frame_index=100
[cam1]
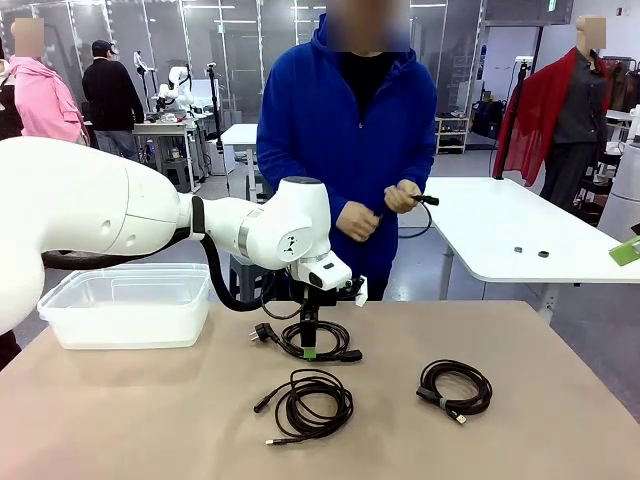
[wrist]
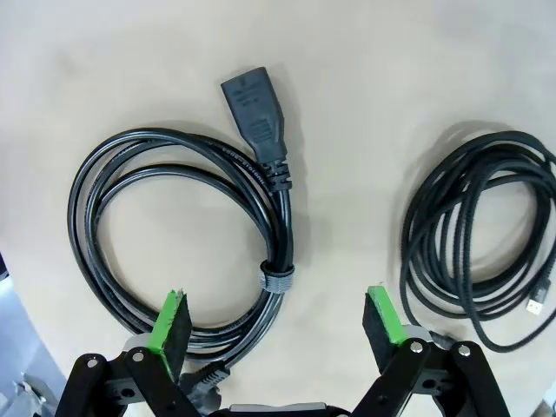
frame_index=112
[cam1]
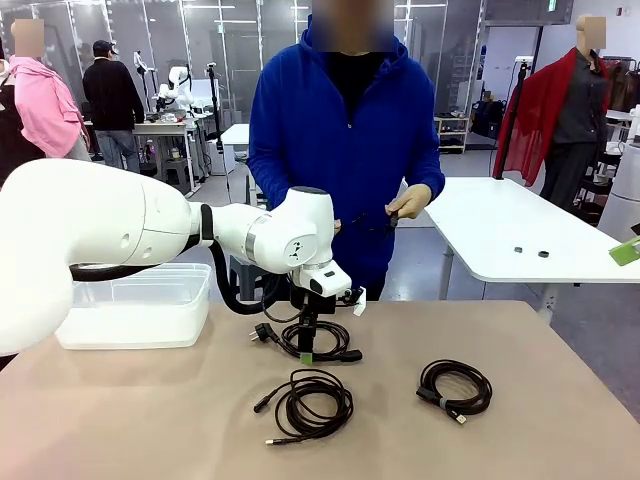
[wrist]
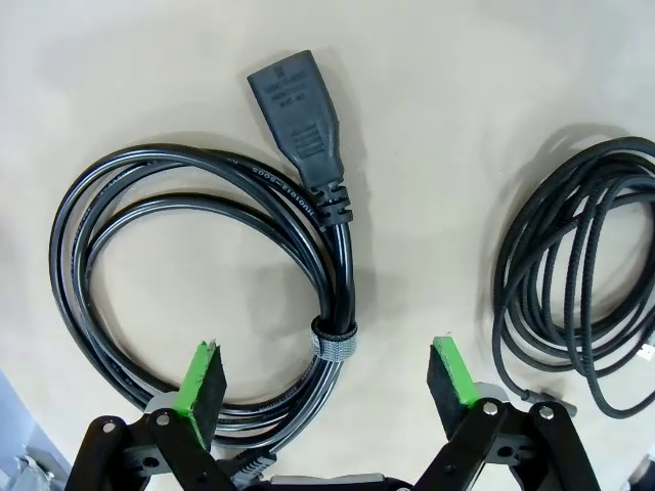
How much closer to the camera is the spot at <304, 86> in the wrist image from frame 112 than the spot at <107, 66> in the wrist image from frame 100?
0.035 meters

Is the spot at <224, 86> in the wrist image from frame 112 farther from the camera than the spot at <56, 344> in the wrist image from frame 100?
no

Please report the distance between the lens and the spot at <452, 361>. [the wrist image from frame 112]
0.121 meters

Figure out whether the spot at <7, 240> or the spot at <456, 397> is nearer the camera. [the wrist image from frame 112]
the spot at <456, 397>

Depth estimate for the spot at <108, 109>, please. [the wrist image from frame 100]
0.158 meters

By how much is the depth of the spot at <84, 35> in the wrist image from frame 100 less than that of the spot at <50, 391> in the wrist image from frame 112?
0.048 meters

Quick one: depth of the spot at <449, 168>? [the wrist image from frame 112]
0.140 meters

